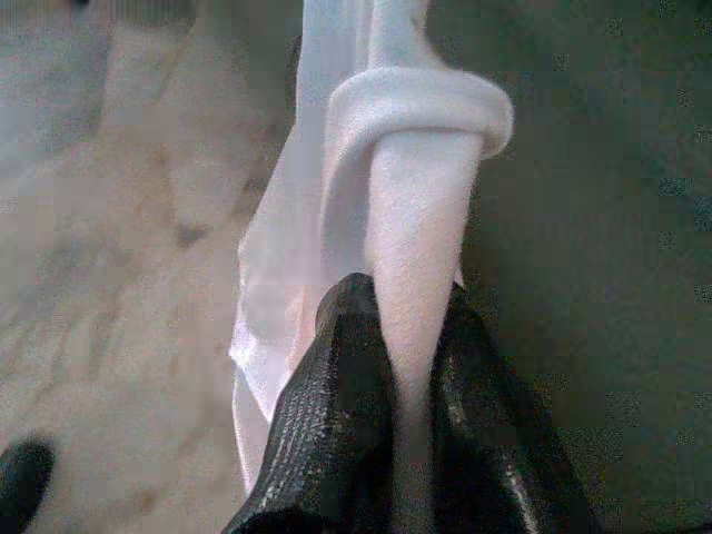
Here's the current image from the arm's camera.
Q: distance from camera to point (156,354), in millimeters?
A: From the lens, point (156,354) is about 641mm away.
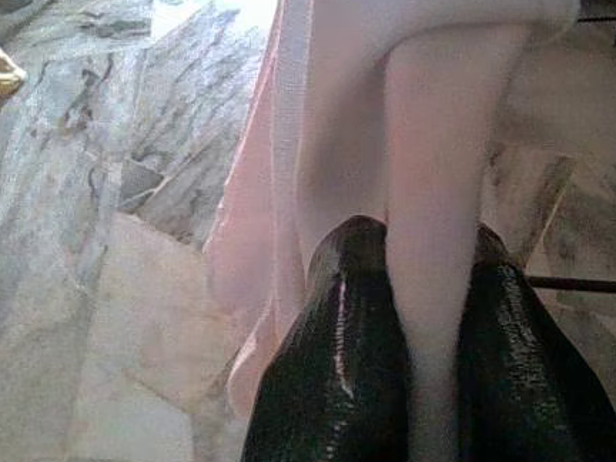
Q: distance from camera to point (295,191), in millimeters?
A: From the lens, point (295,191) is about 102mm away.
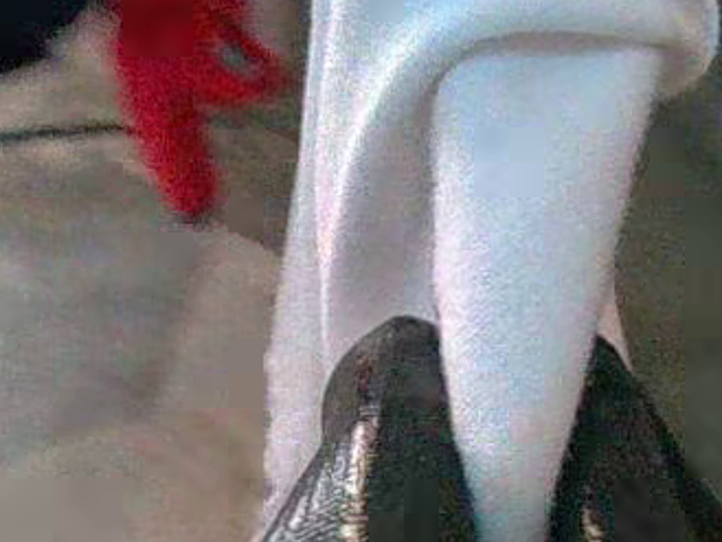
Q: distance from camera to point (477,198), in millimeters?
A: From the lens, point (477,198) is about 70mm away.
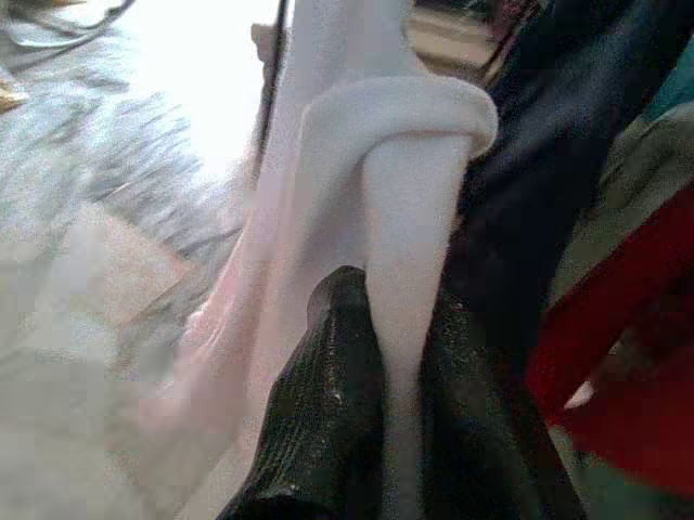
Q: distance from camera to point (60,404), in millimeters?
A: From the lens, point (60,404) is about 662mm away.
